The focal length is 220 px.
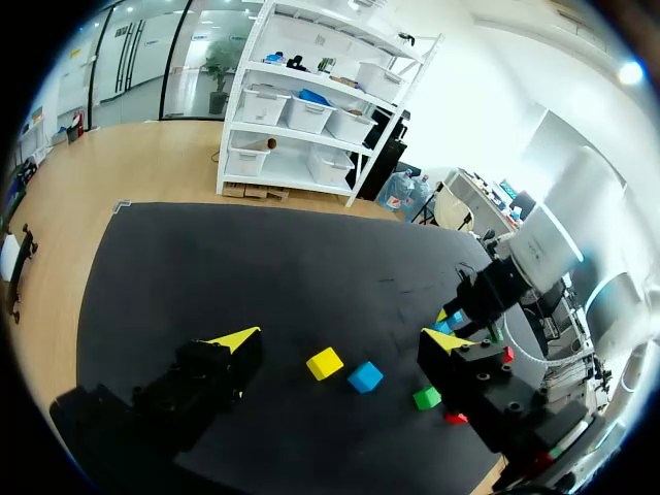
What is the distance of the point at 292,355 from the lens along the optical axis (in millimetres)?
252

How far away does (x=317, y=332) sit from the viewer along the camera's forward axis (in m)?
0.288

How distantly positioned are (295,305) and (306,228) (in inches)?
6.74

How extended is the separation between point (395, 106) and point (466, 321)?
1475 mm

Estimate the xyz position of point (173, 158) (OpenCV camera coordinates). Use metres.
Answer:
(-1.524, -0.860, 1.417)

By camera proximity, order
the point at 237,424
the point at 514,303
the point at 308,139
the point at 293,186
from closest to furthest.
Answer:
the point at 237,424
the point at 514,303
the point at 308,139
the point at 293,186

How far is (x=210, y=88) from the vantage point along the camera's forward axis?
73.26 inches

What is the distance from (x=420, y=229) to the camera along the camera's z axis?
0.624 meters

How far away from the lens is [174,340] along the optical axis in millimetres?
190

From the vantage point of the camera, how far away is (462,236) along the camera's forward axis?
2.489 ft

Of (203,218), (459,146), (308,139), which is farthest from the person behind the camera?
(459,146)

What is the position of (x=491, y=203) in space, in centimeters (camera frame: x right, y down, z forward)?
(172.8, -55.3, 200.0)

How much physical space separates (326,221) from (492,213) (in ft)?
9.865

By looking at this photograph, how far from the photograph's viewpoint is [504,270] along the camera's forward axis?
0.235m

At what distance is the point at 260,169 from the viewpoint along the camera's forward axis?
55.12 inches

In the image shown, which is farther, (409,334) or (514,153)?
(514,153)

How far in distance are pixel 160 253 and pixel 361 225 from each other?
42.0 cm

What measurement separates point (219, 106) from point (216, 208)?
2927mm

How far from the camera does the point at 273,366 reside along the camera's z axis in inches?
9.12

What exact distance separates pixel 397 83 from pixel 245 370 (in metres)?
1.601

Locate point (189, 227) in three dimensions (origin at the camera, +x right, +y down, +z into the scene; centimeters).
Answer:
(-25.6, -4.2, 30.3)

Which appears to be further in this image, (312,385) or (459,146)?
(459,146)

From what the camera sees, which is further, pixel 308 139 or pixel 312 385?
pixel 308 139
